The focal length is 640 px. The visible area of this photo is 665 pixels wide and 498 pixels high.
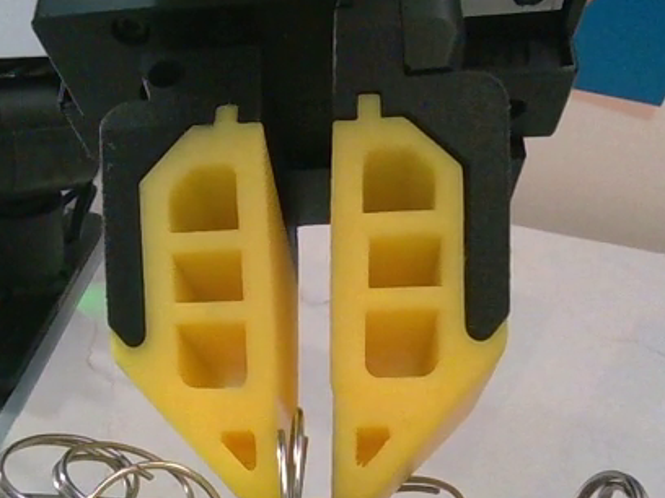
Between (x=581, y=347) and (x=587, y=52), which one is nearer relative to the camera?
(x=581, y=347)

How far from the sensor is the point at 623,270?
0.634 metres

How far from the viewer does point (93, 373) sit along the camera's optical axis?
35.5cm

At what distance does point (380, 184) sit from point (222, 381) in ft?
0.133

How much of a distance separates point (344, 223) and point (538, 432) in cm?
35.1

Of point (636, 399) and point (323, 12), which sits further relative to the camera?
point (636, 399)

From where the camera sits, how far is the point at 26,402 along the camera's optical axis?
325 mm

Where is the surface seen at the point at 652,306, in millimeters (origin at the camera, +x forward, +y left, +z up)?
(583, -282, -52)

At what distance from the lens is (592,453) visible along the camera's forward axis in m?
0.394

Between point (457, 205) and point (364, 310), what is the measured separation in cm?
2.0

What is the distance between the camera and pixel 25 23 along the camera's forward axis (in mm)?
321

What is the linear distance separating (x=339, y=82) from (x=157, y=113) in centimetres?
2.9

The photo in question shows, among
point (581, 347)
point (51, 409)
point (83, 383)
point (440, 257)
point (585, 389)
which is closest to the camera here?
point (440, 257)

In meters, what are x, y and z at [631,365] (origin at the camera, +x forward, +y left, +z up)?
(0.492, -0.224, -0.088)

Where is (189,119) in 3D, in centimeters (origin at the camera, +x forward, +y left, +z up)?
(9.9, 2.2, 2.0)

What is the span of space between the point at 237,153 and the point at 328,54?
2.7 cm

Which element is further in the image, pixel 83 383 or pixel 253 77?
pixel 83 383

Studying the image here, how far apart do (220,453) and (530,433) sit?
0.347 metres

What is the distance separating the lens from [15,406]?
0.322m

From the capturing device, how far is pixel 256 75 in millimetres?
104

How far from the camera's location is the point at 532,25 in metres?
0.124

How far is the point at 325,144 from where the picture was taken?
13.2 cm

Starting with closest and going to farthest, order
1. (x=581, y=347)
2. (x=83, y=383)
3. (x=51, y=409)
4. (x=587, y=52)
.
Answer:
(x=51, y=409) < (x=83, y=383) < (x=581, y=347) < (x=587, y=52)
